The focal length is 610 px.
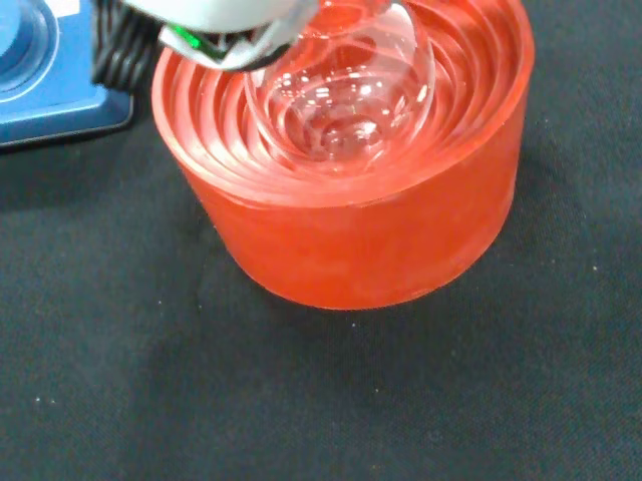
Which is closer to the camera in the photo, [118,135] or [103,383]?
[103,383]

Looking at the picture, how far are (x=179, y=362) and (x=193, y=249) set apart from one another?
0.036m

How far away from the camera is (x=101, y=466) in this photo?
15.5cm

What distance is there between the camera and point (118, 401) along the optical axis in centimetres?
16.4

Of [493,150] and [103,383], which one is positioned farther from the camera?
[103,383]

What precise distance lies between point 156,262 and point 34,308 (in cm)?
3.8

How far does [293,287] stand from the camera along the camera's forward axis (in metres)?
0.162

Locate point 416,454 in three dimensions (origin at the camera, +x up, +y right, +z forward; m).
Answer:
(-0.050, 0.022, 0.144)

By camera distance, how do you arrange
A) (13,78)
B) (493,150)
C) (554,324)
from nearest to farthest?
(493,150) < (554,324) < (13,78)

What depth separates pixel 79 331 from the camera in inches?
6.99

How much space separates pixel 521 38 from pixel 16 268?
0.160 m

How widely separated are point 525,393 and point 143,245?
4.63 inches

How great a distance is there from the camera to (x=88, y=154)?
8.46 inches

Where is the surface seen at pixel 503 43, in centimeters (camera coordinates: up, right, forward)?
(4.8, 4.3, 14.8)

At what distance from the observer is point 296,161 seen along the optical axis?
15.8cm

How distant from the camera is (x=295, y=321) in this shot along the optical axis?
0.167 m

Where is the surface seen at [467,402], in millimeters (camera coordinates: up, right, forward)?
(-39, 35, 148)

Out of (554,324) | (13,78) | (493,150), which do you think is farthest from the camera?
(13,78)

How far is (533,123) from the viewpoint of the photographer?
19.0 cm

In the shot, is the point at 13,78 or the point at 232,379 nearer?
the point at 232,379

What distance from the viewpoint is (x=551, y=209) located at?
6.79 inches

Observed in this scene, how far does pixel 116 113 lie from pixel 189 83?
5.6cm
